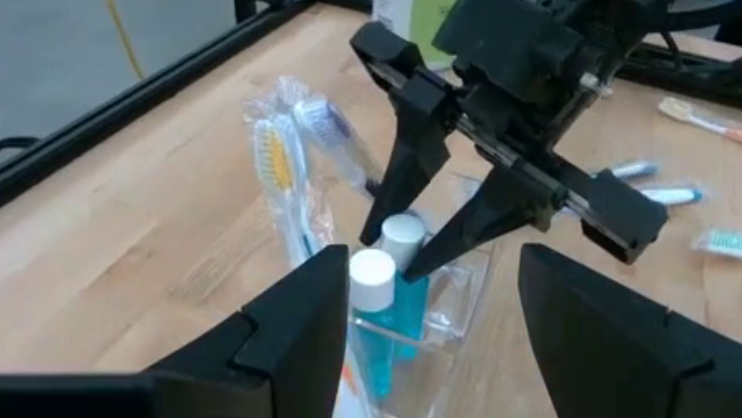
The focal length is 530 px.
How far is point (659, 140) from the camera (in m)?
0.514
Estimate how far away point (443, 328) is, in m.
0.337
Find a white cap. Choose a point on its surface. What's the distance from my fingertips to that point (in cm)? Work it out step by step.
Where the fingertips would meet: at (432, 261), depth ≈ 11.0 cm
White cap: at (372, 268), depth ≈ 24.7 cm
Ahead = object depth - fingertip depth = 24.7 - 11.0 = 13.7 cm
Right of the fingertips ≈ -1.5 cm
Down from the fingertips ≈ 2.7 cm
Straight-line distance = √(ahead² + right² + down²) = √(13.7² + (-1.5)² + 2.7²) = 14.0 cm
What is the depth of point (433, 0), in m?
0.536
